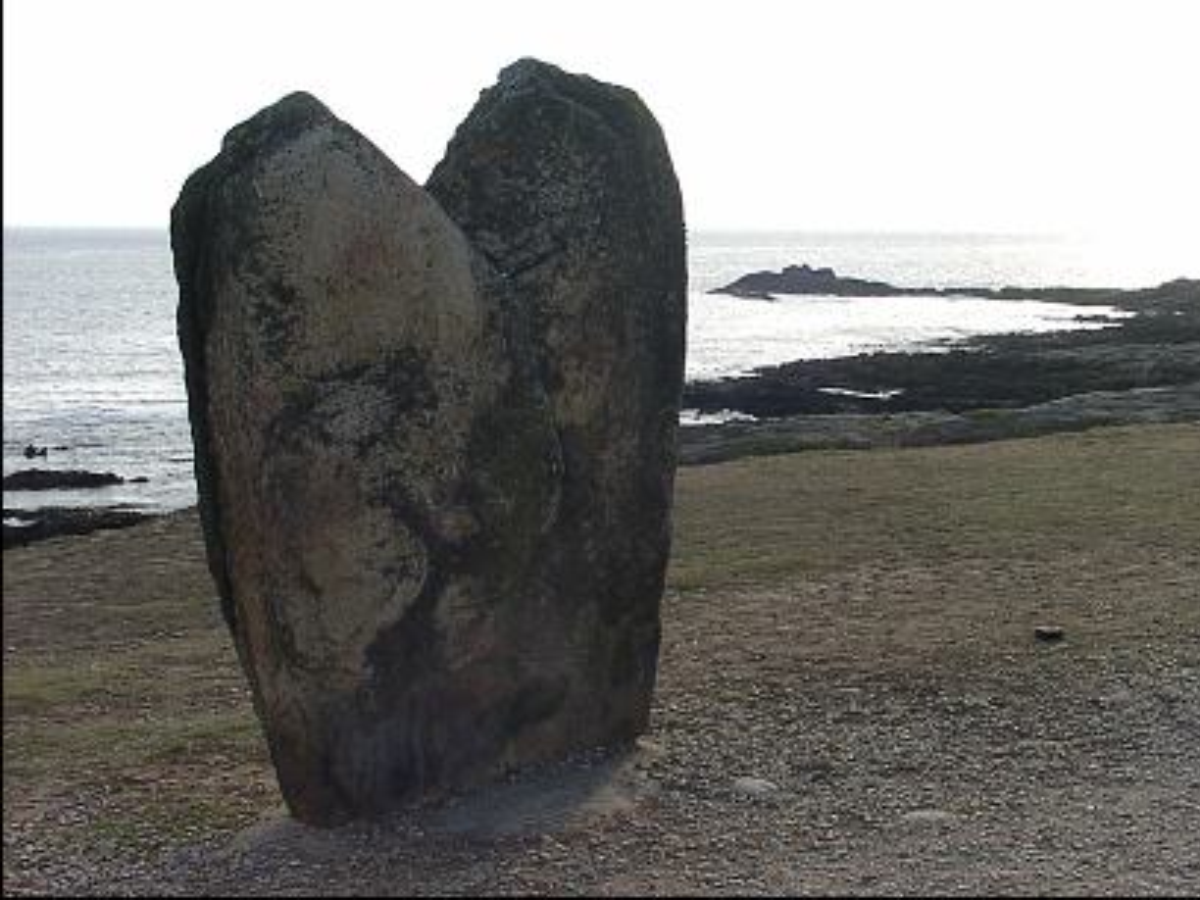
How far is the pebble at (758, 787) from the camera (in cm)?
1042.2
